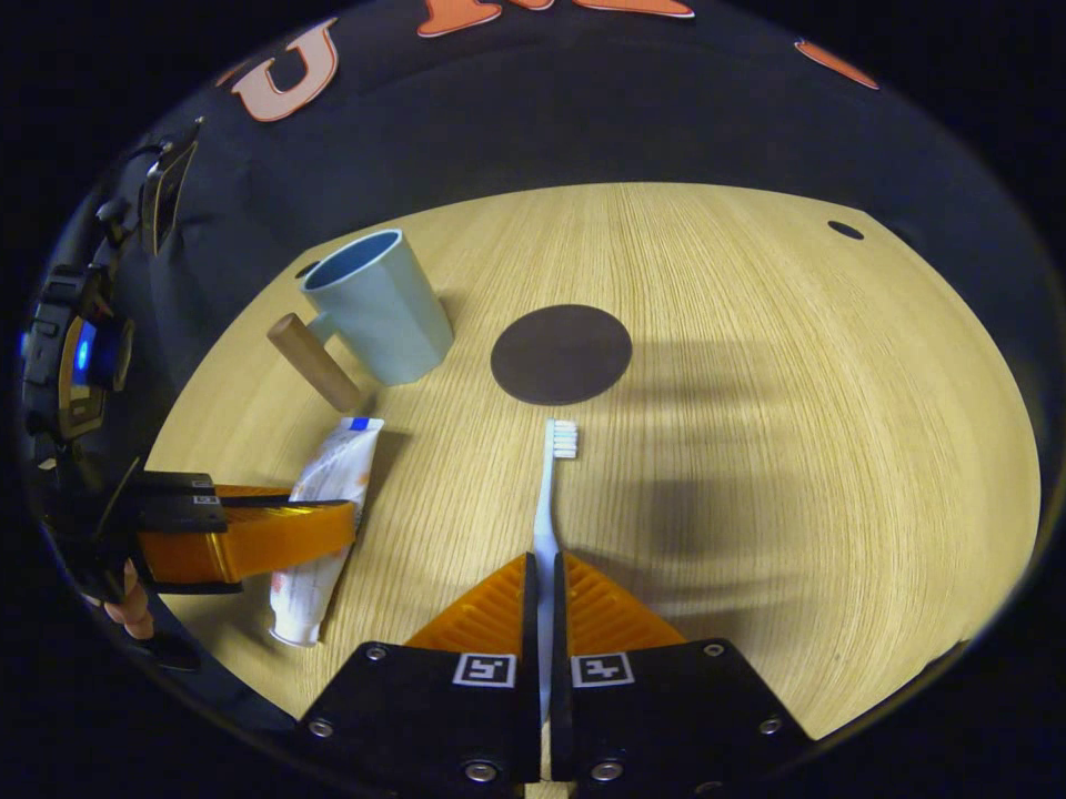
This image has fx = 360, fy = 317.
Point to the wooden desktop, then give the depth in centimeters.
(803, 444), 15.6cm
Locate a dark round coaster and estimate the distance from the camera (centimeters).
(561, 354), 22.7cm
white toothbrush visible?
Yes
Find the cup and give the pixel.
(376, 305)
